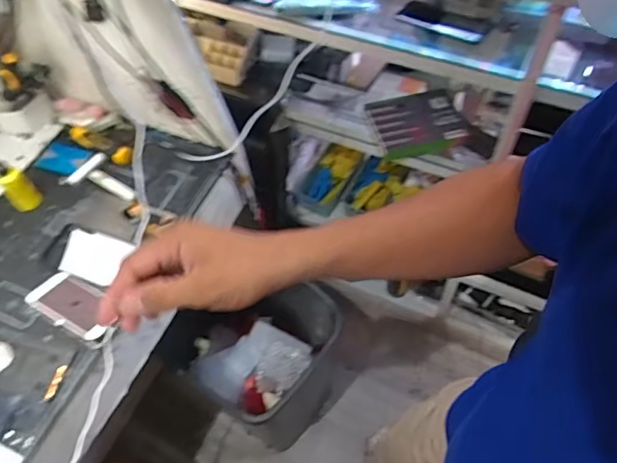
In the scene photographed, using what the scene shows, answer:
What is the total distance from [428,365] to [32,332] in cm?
104.0

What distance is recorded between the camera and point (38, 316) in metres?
0.771

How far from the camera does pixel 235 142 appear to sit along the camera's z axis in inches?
34.00

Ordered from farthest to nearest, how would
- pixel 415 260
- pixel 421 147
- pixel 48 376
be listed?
1. pixel 421 147
2. pixel 48 376
3. pixel 415 260

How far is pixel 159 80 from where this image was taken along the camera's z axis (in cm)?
82.0

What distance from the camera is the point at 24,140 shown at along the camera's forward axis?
958 mm

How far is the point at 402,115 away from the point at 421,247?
2.440 feet

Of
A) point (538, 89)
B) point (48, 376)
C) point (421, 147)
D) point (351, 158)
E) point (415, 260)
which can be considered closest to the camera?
point (415, 260)

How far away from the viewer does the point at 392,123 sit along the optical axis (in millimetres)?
1127

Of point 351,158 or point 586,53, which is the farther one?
point 351,158

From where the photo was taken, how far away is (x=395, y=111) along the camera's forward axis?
1144mm

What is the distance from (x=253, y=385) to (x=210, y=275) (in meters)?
1.003

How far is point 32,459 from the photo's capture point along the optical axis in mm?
668

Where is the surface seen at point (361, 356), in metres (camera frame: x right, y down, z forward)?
(0.154, 0.361, 1.514)

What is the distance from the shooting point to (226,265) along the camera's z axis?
1.258 feet

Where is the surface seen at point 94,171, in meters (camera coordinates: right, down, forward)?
(-0.366, -0.102, 0.898)

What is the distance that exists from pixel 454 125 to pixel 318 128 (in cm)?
29.7

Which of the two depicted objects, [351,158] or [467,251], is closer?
[467,251]

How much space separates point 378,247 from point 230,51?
0.945 meters

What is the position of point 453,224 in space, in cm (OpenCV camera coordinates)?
(12.4, -0.6, 44.8)

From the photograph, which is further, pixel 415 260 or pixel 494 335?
pixel 494 335

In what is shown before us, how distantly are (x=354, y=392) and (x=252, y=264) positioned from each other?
1146mm

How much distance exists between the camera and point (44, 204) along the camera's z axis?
889mm
